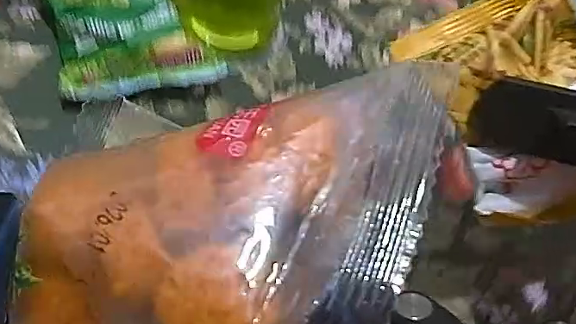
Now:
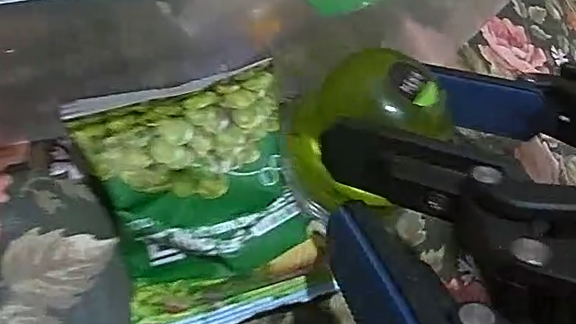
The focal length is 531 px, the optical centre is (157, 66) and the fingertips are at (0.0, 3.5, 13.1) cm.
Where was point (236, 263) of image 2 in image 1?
[131, 47]
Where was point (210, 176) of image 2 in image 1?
out of view
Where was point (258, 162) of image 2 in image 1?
out of view
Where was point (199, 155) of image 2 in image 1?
out of view
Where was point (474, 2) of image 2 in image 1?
out of view
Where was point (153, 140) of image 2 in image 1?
out of view
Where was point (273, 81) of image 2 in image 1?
out of view
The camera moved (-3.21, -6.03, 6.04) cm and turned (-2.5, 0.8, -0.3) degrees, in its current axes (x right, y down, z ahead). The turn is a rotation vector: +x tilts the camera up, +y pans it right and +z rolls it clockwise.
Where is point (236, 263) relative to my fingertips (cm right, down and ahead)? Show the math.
Same point in image 1: (131, 47)
Lens distortion: large, but it mostly cancels out here
With the camera's turn undone = (131, 47) rotated by (2.5, -0.8, 0.3) degrees = (124, 24)
Disparity in y = 24 - 263 = -239 px
Pixels from centre = 24 - 66 = -42 px
Depth = (focal length * move down - pixels from centre * move ahead) / disparity = (531 * (-6.03) - (-42) * 6.04) / (-239) = (-3201.93 - (-253.68)) / (-239) = -2948.25 / (-239) = 12.3 cm
Right of the camera ≈ 2.0 cm
Down from the camera ≈ 4.8 cm
From the fingertips = (right, down, depth) - fingertips = (2.0, 4.8, 12.3) - (0.0, 3.5, 13.1) = (2.0, 1.3, -0.8) cm
Is that point where the fingertips would close? maybe
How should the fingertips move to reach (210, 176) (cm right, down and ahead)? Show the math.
Same point in image 1: out of view, so can't triangulate
Estimated depth ≈ 12.2 cm
Right of the camera = (x - centre x) * depth / focal length = (210 - 157) * 12.2 / 531 = 1.2 cm
Down from the camera = (y - centre y) * depth / focal length = (176 - 66) * 12.2 / 531 = 2.5 cm
From the fingertips = (right, down, depth) - fingertips = (1.2, 2.5, 12.2) - (0.0, 3.5, 13.1) = (1.2, -1.0, -0.9) cm
Is that point where the fingertips would close? maybe
